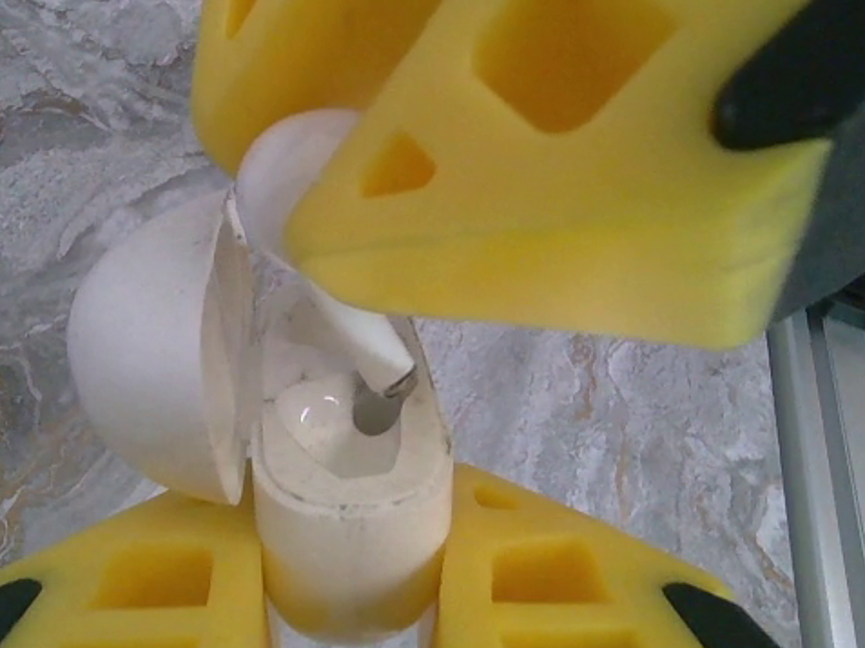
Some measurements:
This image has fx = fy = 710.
To fit around the lid located at column 162, row 311, the fingers should spread 18mm.
At full length, the lid located at column 162, row 311 measures close to 28mm.
